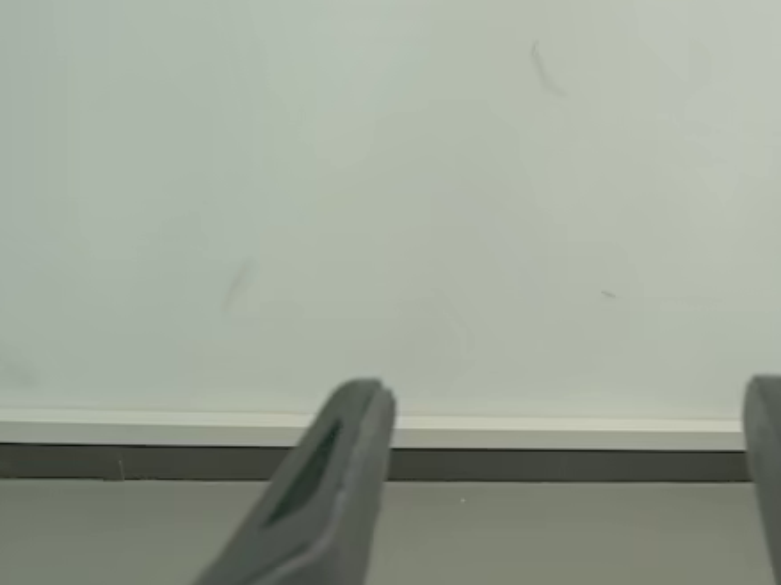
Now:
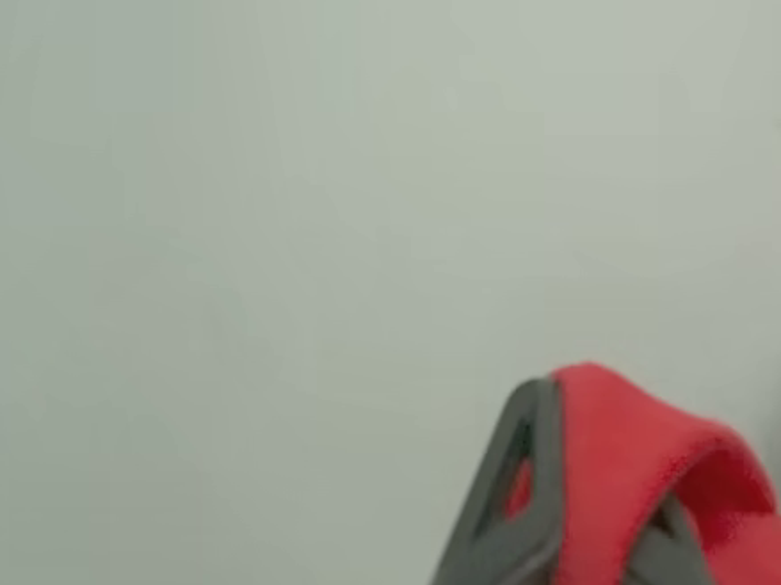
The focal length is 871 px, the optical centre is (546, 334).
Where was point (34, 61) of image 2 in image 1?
out of view
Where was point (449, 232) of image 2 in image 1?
[766, 25]
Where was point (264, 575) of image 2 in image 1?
[487, 322]
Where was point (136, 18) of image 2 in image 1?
out of view
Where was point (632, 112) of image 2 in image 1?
out of view
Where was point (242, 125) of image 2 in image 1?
out of view
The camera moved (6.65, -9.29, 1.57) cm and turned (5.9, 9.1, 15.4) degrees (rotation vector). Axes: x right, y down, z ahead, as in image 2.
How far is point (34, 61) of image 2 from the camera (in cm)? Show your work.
In image 1: out of view, so can't triangulate
Depth by eye: about 45.4 cm
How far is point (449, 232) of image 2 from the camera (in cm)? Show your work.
In image 1: (766, 25)
Lens distortion: small
Without the rotation = (766, 25) rotated by (-5.9, -9.1, -15.4) degrees = (547, 100)
Disparity in y = 100 - 232 = -132 px
Pixels from centre = 100 - 334 = -234 px
Depth = (focal length * move down - pixels from centre * move ahead) / disparity = (871 * (-9.29) - (-234) * 1.57) / (-132) = (-8091.59 - (-367.38)) / (-132) = -7724.21 / (-132) = 58.5 cm
